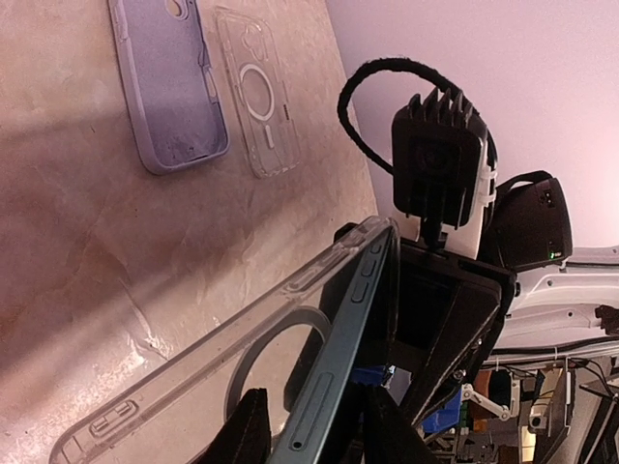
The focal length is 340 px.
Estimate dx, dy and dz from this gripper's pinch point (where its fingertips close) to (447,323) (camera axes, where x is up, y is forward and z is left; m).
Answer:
(0.010, 0.049, -0.061)

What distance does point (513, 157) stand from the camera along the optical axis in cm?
53.7

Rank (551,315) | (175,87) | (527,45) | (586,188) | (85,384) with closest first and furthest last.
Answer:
(85,384) → (175,87) → (551,315) → (527,45) → (586,188)

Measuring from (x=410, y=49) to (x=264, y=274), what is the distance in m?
0.50

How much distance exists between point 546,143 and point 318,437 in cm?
63.5

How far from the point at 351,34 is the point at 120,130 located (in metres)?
0.55

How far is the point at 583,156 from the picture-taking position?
0.47m

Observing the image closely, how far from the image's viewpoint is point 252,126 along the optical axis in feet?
0.90

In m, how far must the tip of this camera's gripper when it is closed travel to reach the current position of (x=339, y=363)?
0.01

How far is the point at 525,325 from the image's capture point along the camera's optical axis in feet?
1.30

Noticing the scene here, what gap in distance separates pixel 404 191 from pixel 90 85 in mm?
167

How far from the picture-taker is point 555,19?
1.343 ft

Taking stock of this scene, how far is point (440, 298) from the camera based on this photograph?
0.518ft

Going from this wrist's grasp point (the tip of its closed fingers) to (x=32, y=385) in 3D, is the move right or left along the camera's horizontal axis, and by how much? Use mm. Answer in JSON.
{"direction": "left", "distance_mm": 121}

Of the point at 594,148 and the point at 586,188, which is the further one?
the point at 586,188

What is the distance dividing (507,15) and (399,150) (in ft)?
1.86

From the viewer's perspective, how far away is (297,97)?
361mm

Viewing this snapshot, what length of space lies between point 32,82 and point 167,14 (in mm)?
118

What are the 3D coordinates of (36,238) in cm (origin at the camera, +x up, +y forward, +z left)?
(-0.2, 11.6, 12.0)

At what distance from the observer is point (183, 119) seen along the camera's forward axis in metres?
0.20

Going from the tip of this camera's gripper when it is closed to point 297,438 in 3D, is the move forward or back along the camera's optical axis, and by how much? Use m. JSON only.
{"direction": "back", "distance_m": 0.020}

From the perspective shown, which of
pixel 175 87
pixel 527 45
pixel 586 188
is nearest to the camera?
pixel 175 87

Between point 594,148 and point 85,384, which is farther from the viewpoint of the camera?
point 594,148

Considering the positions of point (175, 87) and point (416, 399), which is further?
point (175, 87)

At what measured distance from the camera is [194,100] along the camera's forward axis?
212 millimetres

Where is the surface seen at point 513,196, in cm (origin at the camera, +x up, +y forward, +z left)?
(2.4, 19.6, -13.2)

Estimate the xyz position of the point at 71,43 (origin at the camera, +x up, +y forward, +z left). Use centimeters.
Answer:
(9.9, 12.9, 12.5)
